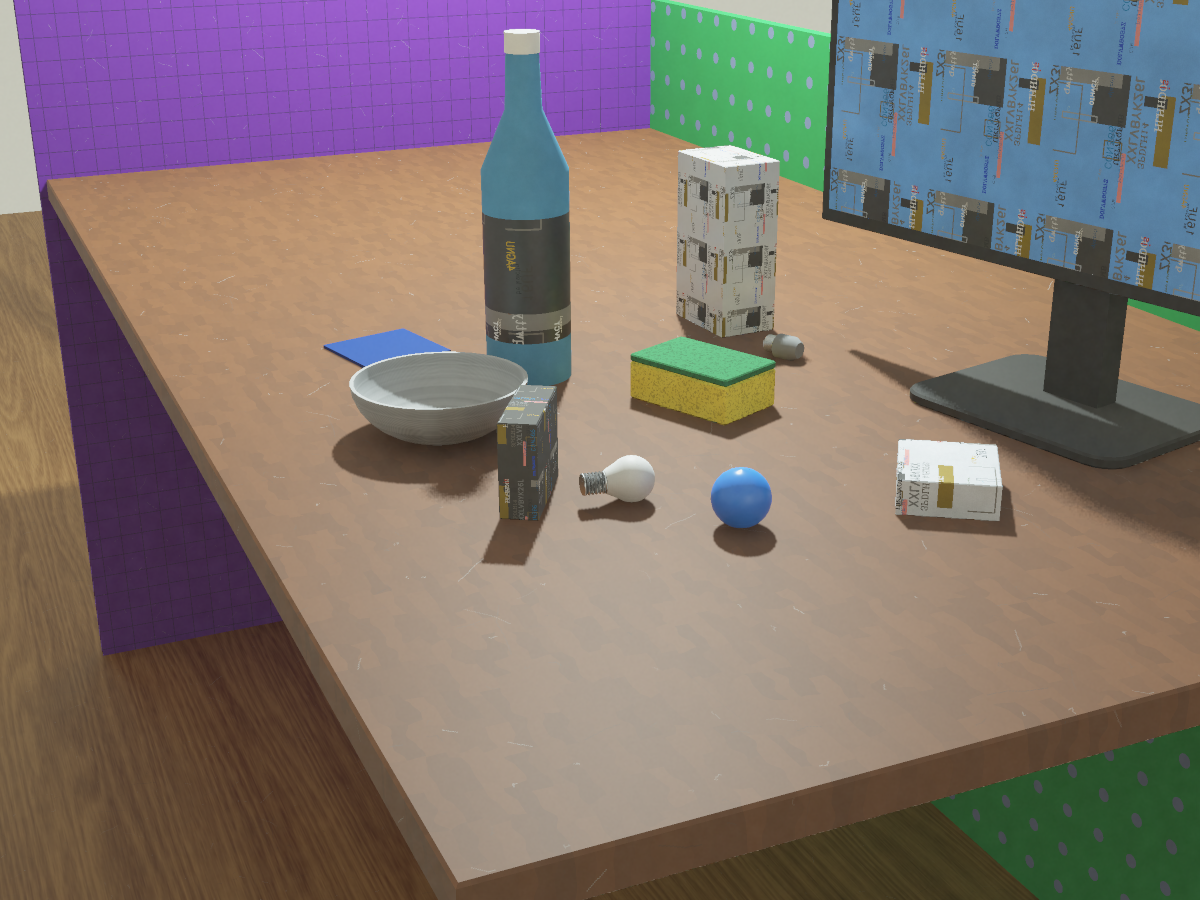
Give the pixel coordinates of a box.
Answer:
[727, 239]

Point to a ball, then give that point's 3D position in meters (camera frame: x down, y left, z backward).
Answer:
(741, 497), at (0.033, -0.097, -1.090)

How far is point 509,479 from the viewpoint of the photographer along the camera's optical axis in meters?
1.119

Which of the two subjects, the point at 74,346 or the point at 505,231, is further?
the point at 74,346

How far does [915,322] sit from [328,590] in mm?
763

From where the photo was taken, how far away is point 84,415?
7.760 feet

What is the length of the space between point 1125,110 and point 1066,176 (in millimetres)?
76

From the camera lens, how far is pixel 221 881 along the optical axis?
77.47 inches

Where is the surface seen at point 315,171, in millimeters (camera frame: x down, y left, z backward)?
(-399, 408, -2275)

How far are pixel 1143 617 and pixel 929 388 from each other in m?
0.407

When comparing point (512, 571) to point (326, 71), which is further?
point (326, 71)

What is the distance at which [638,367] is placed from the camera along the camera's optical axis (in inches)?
53.22

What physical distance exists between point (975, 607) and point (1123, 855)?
912mm

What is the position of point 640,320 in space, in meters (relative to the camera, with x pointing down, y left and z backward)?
(-0.129, -0.040, -1.583)

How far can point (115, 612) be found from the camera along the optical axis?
2.489 meters

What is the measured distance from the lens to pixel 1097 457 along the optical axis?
3.975 feet

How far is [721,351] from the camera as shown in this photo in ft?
4.461

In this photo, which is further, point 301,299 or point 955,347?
point 301,299

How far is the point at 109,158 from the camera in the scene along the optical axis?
7.404ft
